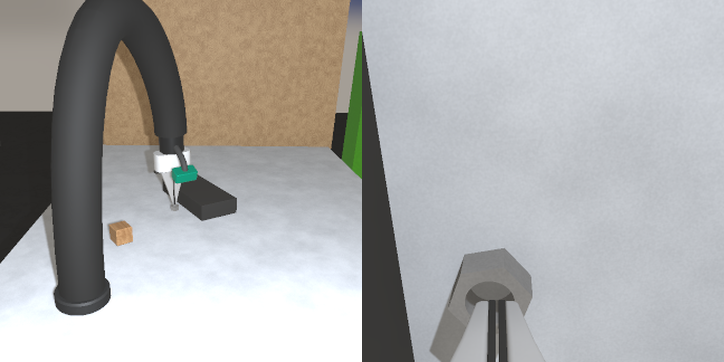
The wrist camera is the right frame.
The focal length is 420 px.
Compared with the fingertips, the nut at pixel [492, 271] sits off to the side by 0.1 cm to the left.
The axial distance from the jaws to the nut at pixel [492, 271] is 0.5 cm.
